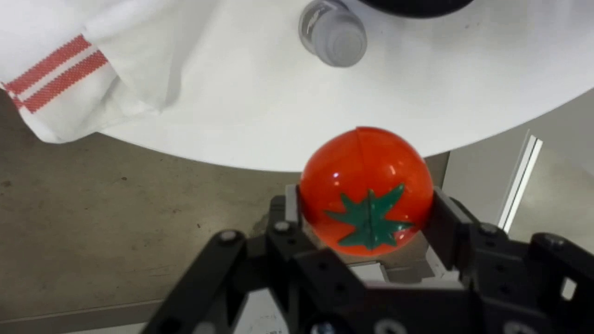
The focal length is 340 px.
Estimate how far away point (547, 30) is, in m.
0.318
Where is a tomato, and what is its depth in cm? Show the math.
Position in the image: (359, 158)
Edges: (311, 225), (423, 160)
Size in pixels = sqrt((423 - 311)^2 + (225 - 160)^2) = 129 px
Physical size: about 5.6 cm
Depth = focal length * physical size / size in pixels = 340 * 5.6 / 129 = 14.8 cm
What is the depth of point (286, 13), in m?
0.276
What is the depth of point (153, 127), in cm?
31.4
